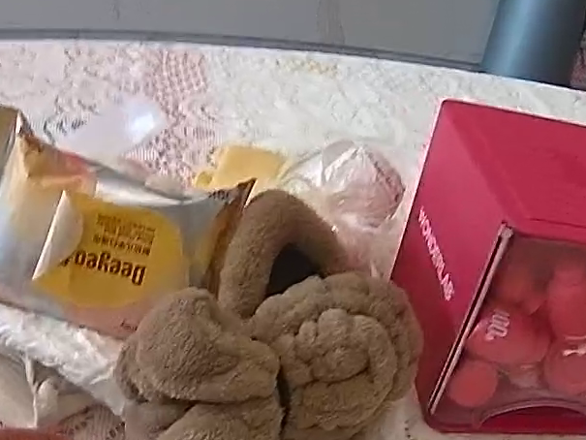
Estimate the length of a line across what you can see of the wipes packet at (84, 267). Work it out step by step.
Real size ≈ 6.5 cm
Opposite edges: (68, 320), (116, 170)
Size in pixels = √((116 − 68)² + (320 − 170)²) = 157 px
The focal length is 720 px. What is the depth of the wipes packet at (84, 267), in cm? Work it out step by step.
Depth = focal length × real size / size in pixels = 720 × 6.5 / 157 = 29.8 cm
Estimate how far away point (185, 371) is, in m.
0.241
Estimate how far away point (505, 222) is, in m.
0.263
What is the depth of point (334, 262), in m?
0.312
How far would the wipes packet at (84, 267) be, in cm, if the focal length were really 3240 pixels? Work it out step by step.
Depth = focal length × real size / size in pixels = 3240 × 6.5 / 157 = 134.1 cm
